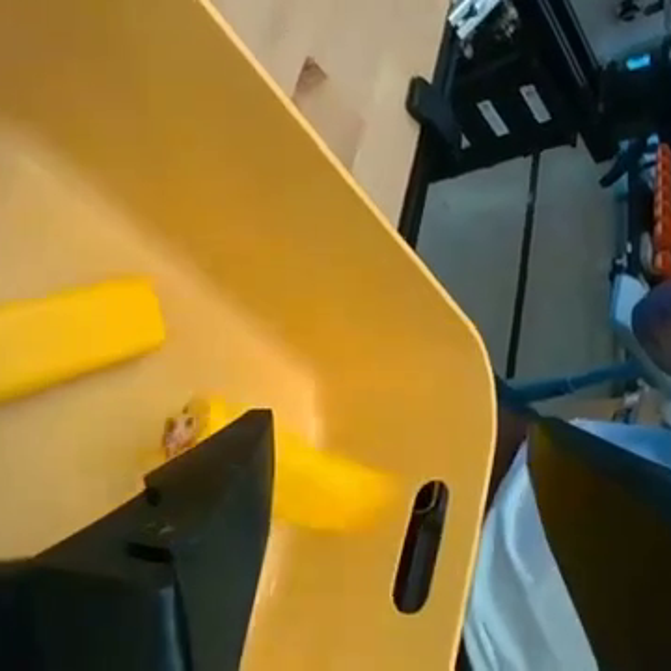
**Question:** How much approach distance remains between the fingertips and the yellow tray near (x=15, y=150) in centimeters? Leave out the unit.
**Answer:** 8.7

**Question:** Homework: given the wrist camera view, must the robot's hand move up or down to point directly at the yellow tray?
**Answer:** up

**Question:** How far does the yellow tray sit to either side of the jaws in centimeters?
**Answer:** left by 10.8

